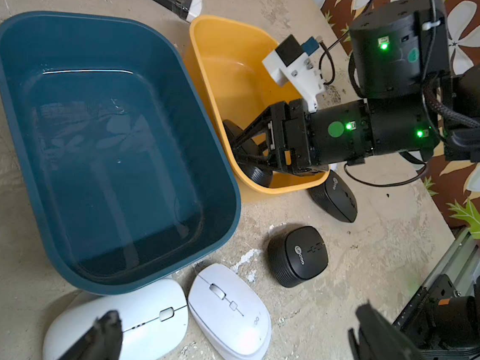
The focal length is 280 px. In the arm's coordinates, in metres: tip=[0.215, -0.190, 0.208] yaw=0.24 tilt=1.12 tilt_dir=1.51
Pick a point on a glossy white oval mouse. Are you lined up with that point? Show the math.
Glossy white oval mouse: at (145, 320)
Going straight down, the gripper lands at: (133, 343)
Gap right in the image ≈ 0.007 m
Gap up in the image ≈ 0.016 m
Image right, in the arm's axes = (cos(yaw), sin(yaw)) = (cos(0.24), sin(0.24)) = (0.971, 0.238)
Image up, in the arm's axes = (-sin(yaw), cos(yaw)) = (-0.238, 0.971)
Move = gap right · image right + gap up · image up = 0.007 · (0.971, 0.238) + 0.016 · (-0.238, 0.971) = (0.003, 0.017) m
New position = tip + move = (0.215, -0.190) + (0.003, 0.017) = (0.218, -0.173) m
Distance to move = √(0.003² + 0.017²) = 0.017 m
Lined up (within 0.02 m)? 0.017 < 0.02, so yes
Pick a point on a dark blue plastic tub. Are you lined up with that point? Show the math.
Dark blue plastic tub: at (105, 144)
Going straight down, the gripper lands at: (133, 343)
Gap right in the image ≈ -0.058 m
Gap up in the image ≈ 0.169 m
Image right, in the arm's axes = (cos(yaw), sin(yaw)) = (cos(0.24), sin(0.24)) = (0.971, 0.238)
Image up, in the arm's axes = (-sin(yaw), cos(yaw)) = (-0.238, 0.971)
Move = gap right · image right + gap up · image up = -0.058 · (0.971, 0.238) + 0.169 · (-0.238, 0.971) = (-0.097, 0.150) m
New position = tip + move = (0.215, -0.190) + (-0.097, 0.150) = (0.118, -0.040) m
Distance to move = √((-0.097)² + 0.150²) = 0.179 m
Lined up (within 0.02 m)? 0.179 ≥ 0.02, so no
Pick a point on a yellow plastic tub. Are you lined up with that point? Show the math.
Yellow plastic tub: at (228, 61)
Going straight down, the gripper lands at: (133, 343)
Gap right in the image ≈ 0.078 m
Gap up in the image ≈ 0.364 m
Image right, in the arm's axes = (cos(yaw), sin(yaw)) = (cos(0.24), sin(0.24)) = (0.971, 0.238)
Image up, in the arm's axes = (-sin(yaw), cos(yaw)) = (-0.238, 0.971)
Move = gap right · image right + gap up · image up = 0.078 · (0.971, 0.238) + 0.364 · (-0.238, 0.971) = (-0.011, 0.372) m
New position = tip + move = (0.215, -0.190) + (-0.011, 0.372) = (0.204, 0.182) m
Distance to move = √((-0.011)² + 0.372²) = 0.372 m
Lined up (within 0.02 m)? 0.372 ≥ 0.02, so no
